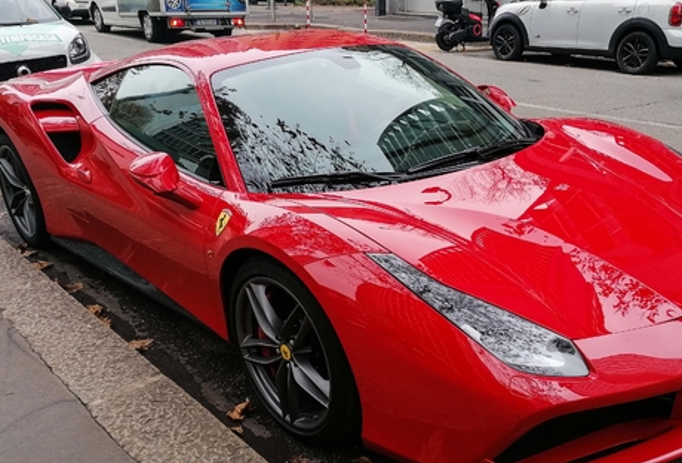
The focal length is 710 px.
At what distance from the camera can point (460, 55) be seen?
14.1 metres

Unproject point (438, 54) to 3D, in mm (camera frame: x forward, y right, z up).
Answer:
(14363, 1967, 3576)

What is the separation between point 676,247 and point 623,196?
338 millimetres

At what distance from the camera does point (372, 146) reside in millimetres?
2840

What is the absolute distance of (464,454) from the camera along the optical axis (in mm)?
1925

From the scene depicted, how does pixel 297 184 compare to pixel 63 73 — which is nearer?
pixel 297 184

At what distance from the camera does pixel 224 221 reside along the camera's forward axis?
2654mm

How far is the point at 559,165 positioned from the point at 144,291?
6.37ft

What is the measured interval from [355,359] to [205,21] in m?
15.9

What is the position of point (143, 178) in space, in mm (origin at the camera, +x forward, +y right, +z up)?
(2813, -758, 202)

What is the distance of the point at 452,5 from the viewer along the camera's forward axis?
14.1 meters

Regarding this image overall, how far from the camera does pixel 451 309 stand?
6.47 feet

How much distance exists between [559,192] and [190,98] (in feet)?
5.26

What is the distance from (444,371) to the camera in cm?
190

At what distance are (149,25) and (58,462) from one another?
52.1ft

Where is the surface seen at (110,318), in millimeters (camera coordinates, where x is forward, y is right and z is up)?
(3711, -1166, -442)

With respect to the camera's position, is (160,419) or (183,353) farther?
(183,353)

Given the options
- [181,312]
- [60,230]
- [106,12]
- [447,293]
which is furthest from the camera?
[106,12]

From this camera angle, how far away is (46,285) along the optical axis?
13.2 ft

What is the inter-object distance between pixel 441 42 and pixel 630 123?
776cm

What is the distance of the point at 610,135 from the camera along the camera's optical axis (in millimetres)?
3339

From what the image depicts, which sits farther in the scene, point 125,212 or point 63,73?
point 63,73

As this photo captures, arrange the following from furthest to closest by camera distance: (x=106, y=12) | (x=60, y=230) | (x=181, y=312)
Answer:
(x=106, y=12)
(x=60, y=230)
(x=181, y=312)
